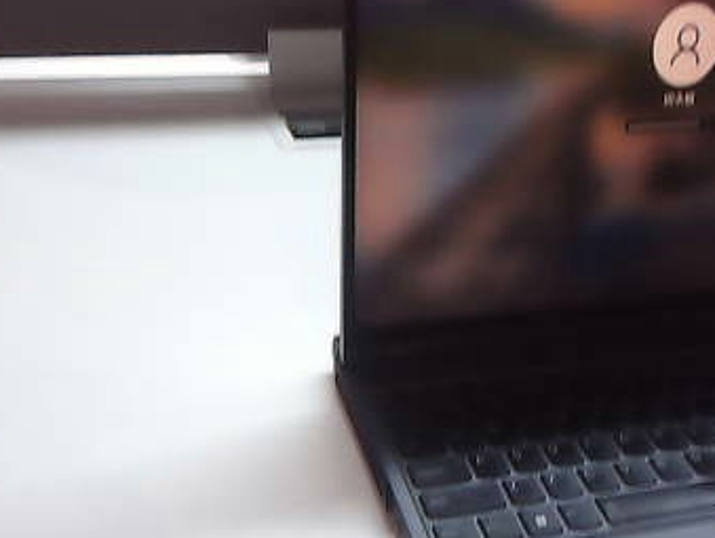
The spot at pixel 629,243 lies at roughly 0.513 metres from the camera.
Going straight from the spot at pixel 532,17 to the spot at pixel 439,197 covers 0.093 metres.
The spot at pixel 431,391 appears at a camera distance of 0.481 metres.
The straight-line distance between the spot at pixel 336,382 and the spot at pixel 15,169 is 0.316 metres.
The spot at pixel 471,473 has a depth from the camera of 0.433 metres.
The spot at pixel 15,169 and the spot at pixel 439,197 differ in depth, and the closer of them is the spot at pixel 439,197.
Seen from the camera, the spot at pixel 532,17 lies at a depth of 0.451 metres.
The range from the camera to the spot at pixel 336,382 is 0.514 metres.
